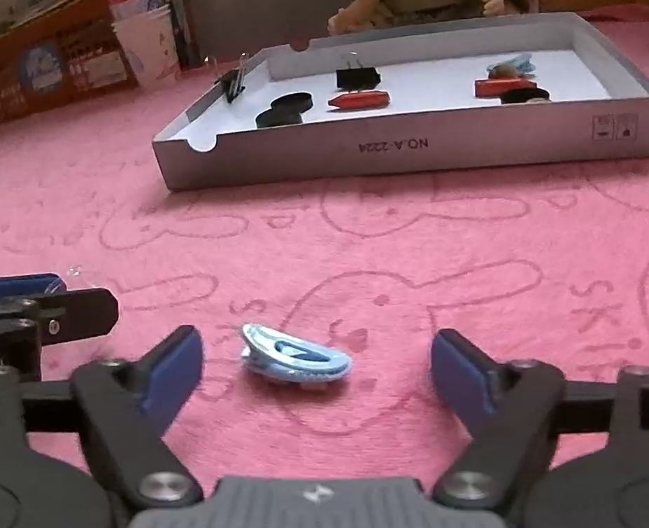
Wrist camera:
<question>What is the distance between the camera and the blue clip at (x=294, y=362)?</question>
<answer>about 170 mm</answer>
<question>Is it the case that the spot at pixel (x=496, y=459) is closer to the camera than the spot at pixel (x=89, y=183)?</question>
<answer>yes</answer>
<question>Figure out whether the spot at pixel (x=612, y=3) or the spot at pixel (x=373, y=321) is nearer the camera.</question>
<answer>the spot at pixel (x=373, y=321)</answer>
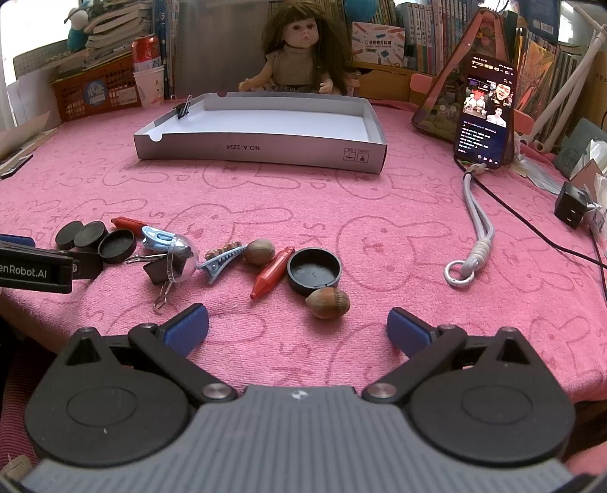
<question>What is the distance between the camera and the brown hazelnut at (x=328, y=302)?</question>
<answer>about 149 mm</answer>
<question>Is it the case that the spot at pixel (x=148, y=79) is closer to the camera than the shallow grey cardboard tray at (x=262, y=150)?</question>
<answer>no</answer>
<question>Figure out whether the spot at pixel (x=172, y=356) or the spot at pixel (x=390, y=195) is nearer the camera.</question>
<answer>the spot at pixel (x=172, y=356)</answer>
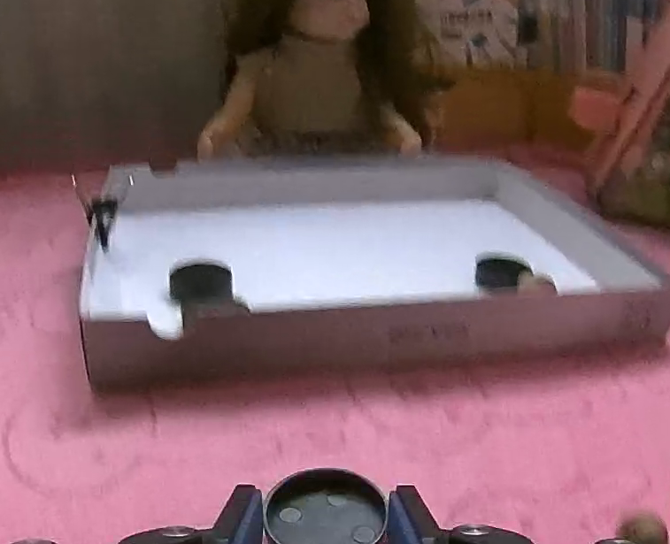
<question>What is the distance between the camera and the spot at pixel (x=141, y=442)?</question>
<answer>about 238 mm</answer>
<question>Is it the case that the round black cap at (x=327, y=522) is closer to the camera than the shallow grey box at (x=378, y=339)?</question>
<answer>yes</answer>
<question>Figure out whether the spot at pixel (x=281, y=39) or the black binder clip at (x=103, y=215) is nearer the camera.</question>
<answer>the black binder clip at (x=103, y=215)</answer>
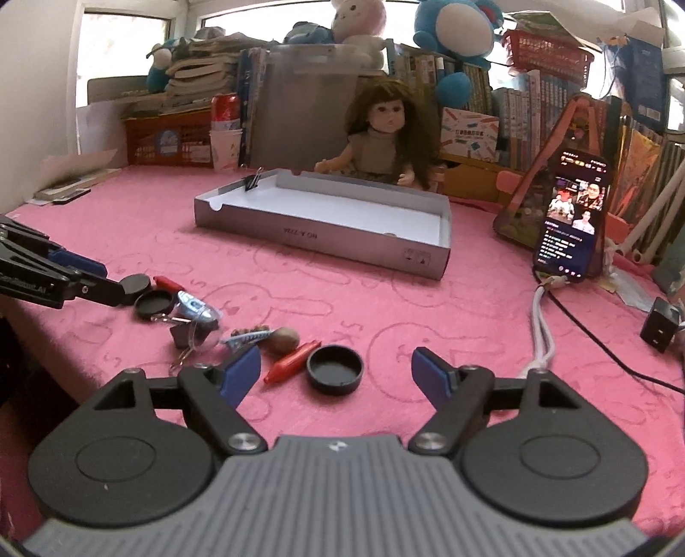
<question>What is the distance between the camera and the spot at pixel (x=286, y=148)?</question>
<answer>about 672 mm</answer>
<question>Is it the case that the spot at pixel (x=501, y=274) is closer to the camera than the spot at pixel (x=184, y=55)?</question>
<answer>yes</answer>
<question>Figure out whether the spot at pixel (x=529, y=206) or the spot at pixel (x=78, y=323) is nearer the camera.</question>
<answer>the spot at pixel (x=78, y=323)</answer>
